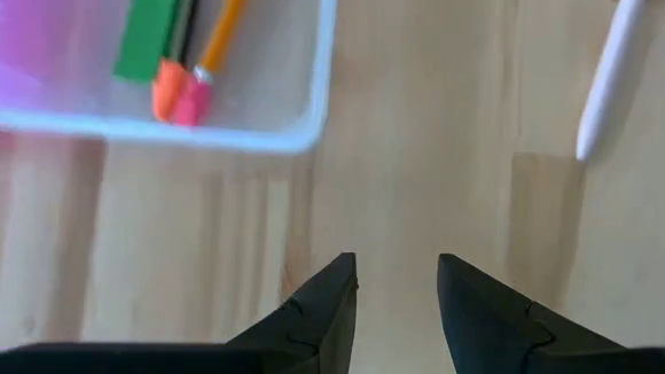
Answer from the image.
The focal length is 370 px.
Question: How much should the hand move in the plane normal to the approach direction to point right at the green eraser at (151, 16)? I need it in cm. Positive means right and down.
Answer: -10.6, -7.9

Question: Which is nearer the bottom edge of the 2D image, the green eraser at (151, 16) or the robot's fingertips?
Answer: the robot's fingertips

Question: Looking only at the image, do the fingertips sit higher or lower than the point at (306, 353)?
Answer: higher

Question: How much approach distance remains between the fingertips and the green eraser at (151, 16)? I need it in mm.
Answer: 83

